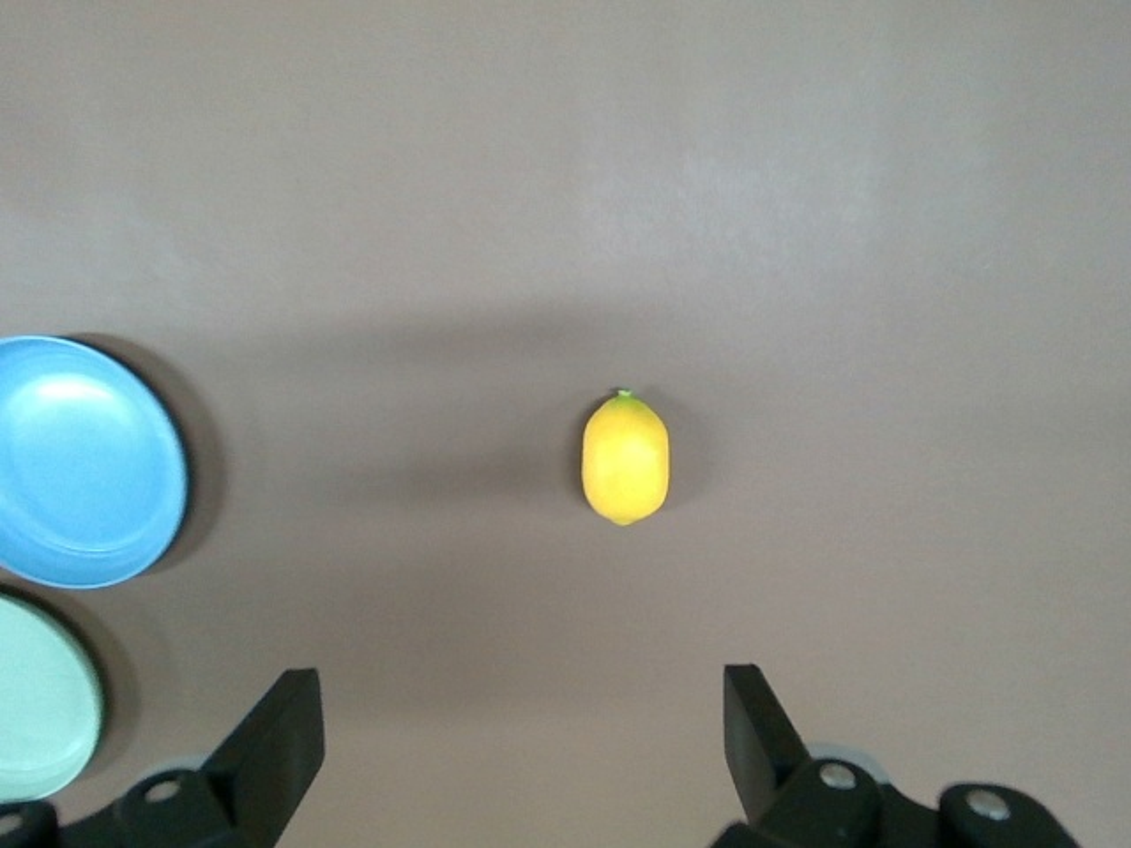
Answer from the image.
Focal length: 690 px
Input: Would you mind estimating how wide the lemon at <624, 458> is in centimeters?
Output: 6.0 cm or so.
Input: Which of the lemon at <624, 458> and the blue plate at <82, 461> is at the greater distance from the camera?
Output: The farther one is the blue plate.
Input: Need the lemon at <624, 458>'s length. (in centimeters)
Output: Roughly 9.1 cm.
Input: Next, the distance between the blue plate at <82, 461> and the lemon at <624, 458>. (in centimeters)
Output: The distance is about 42.4 cm.
